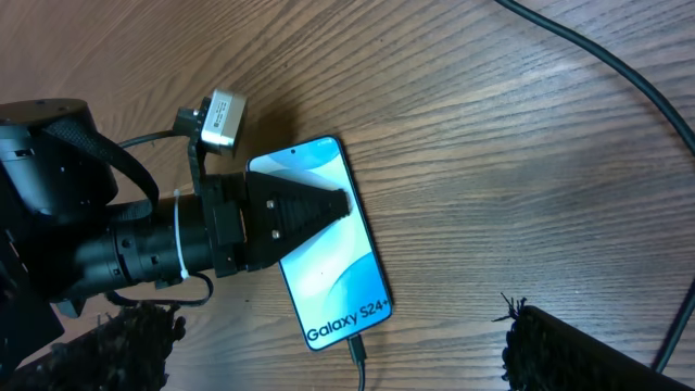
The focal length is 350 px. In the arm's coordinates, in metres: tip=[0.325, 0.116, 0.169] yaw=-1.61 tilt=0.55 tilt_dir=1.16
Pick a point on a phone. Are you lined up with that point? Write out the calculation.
Phone: pixel (331, 267)
Going straight down, the gripper lands at: (473, 193)
Error right in the picture ≈ -0.096 m
Error up in the picture ≈ -0.067 m
Picture right, in the arm's axes = (cos(yaw), sin(yaw)) = (cos(-1.61), sin(-1.61)) = (-0.039, -0.999)
Picture up, in the arm's axes = (-sin(yaw), cos(yaw)) = (0.999, -0.039)
Move = error right × picture right + error up × picture up = -0.096 × (-0.039, -0.999) + (-0.067) × (0.999, -0.039) = (-0.063, 0.099) m
Goal = tip + move = (0.325, 0.116) + (-0.063, 0.099) = (0.262, 0.215) m
Distance to move = √((-0.063)² + 0.099²) = 0.117 m
Lined up (within 0.02 m)? 0.117 ≥ 0.02, so no
